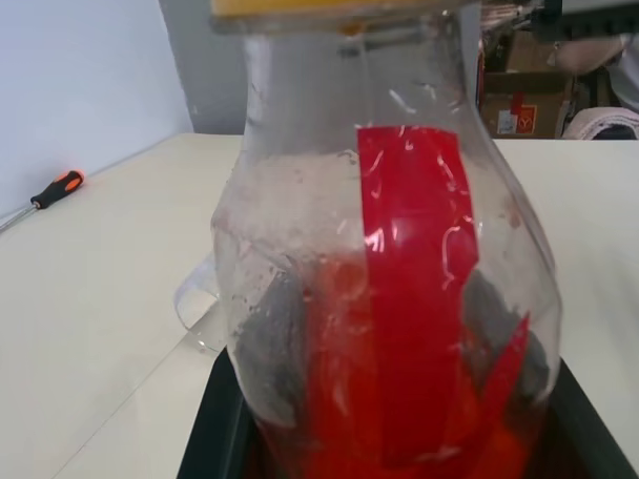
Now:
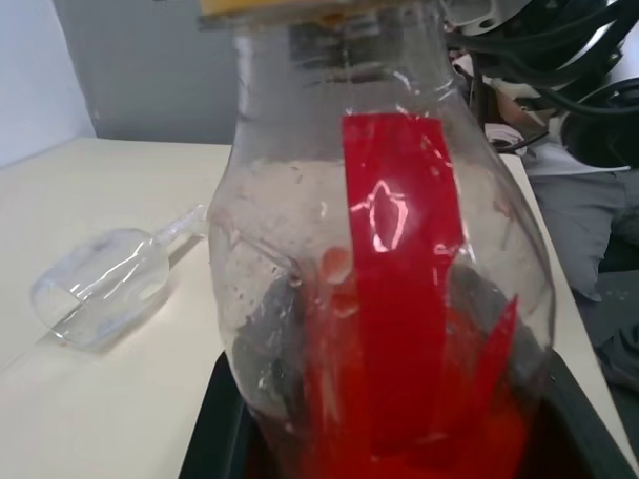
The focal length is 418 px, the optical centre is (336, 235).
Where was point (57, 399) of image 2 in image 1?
hidden
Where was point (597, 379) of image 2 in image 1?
out of view
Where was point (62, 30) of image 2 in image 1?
[167, 28]
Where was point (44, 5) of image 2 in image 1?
[152, 4]
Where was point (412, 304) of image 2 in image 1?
on the gripper
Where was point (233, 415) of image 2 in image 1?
on the gripper
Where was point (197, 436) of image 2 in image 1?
on the gripper
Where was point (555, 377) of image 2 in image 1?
on the gripper
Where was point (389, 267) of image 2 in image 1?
on the gripper
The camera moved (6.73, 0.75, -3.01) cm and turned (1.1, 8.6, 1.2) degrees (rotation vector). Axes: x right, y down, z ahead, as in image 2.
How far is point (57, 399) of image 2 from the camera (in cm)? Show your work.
Match in image 1: hidden, so can't triangulate
Estimated depth: about 25.7 cm
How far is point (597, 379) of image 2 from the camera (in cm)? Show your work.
Match in image 1: out of view, so can't triangulate
Estimated depth: about 25.0 cm
